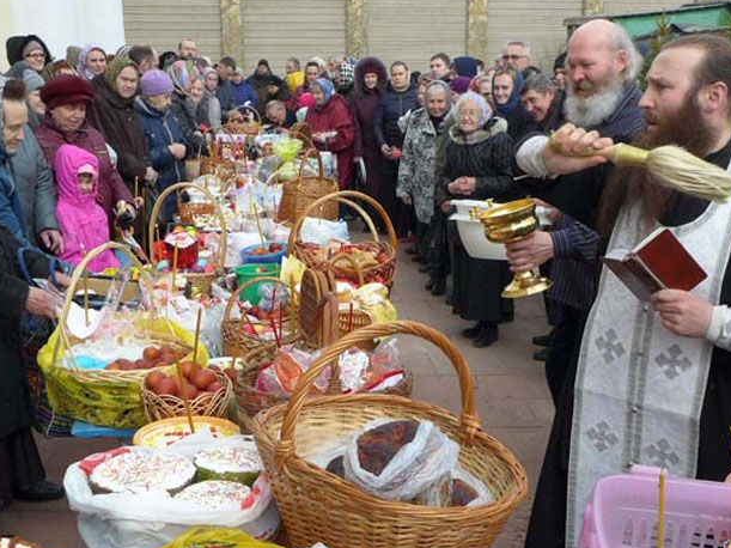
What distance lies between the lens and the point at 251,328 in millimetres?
3455

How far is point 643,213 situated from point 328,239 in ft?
9.38

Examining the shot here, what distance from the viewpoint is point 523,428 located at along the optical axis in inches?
197

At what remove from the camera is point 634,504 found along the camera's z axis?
1.63 m

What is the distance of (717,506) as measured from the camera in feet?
5.24

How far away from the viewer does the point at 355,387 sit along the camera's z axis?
2721mm

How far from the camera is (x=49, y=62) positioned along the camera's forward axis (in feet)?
27.2

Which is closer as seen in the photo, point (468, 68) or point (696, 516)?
point (696, 516)

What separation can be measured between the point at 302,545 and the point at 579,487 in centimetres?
99

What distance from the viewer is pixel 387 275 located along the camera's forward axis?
13.7 feet

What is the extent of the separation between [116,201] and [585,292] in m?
4.09

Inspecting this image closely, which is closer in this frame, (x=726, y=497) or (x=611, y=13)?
(x=726, y=497)

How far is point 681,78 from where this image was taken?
2.30 meters

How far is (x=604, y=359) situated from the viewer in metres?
2.44

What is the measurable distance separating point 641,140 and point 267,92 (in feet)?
43.6

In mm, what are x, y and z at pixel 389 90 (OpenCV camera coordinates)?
(300, -2238, 10892)

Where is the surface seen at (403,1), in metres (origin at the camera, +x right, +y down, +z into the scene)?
(1.19, -8.26, 27.29)

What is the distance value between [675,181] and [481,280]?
188 inches

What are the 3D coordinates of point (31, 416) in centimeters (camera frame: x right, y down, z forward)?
(-142, 61, 373)

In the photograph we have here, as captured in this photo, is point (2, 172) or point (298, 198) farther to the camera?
point (298, 198)

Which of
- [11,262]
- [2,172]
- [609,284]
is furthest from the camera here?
[2,172]

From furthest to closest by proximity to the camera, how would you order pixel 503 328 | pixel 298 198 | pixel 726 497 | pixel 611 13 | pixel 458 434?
1. pixel 611 13
2. pixel 503 328
3. pixel 298 198
4. pixel 458 434
5. pixel 726 497

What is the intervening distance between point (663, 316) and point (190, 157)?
27.3 feet
